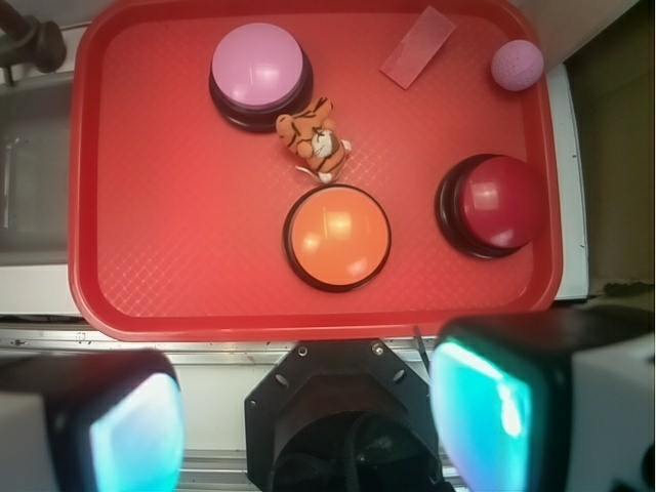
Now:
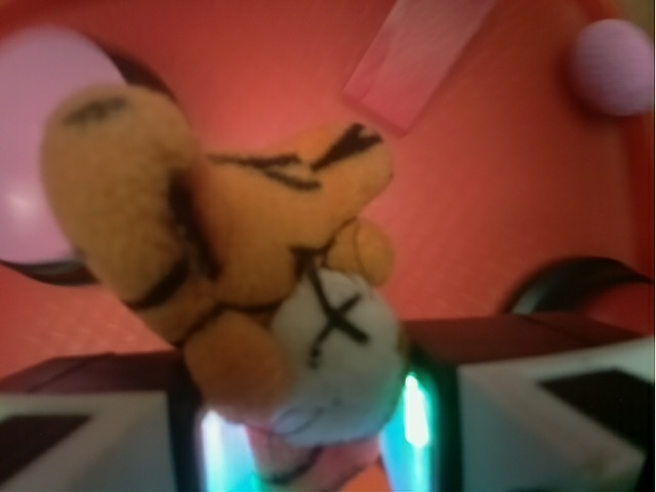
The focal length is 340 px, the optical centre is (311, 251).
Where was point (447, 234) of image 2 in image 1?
[420, 136]
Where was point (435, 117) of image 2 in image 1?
[420, 84]
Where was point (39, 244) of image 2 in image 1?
[260, 102]
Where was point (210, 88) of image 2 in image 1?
[323, 61]
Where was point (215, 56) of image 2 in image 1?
[327, 48]
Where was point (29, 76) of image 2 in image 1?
[264, 41]
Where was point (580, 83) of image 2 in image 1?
[495, 75]
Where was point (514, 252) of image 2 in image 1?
[452, 150]
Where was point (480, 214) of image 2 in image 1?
[437, 130]
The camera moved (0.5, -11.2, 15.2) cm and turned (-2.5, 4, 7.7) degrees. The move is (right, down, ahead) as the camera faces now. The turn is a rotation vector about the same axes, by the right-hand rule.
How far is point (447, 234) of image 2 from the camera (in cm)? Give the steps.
Match in image 1: (420, 136)
Lens distortion: small
Without the rotation = (420, 136) rotated by (2.5, -4, -7.7) degrees = (379, 109)
Disparity in y = 109 - 234 = -125 px
Pixels from centre = 109 - 251 = -142 px
Depth = (focal length * move down - pixels from centre * move ahead) / disparity = (340 * (-11.2) - (-142) * 15.2) / (-125) = (-3808 - (-2158.4)) / (-125) = -1649.6 / (-125) = 13.2 cm
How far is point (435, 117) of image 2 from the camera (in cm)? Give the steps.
Match in image 1: (420, 84)
Lens distortion: small
Without the rotation = (420, 84) rotated by (2.5, -4, -7.7) degrees = (372, 57)
Disparity in x = 372 - 435 = -63 px
Pixels from centre = 372 - 311 = 61 px
Depth = (focal length * move right - pixels from centre * move ahead) / disparity = (340 * 0.5 - 61 * 15.2) / (-63) = (170 - 927.2) / (-63) = -757.2 / (-63) = 12.0 cm
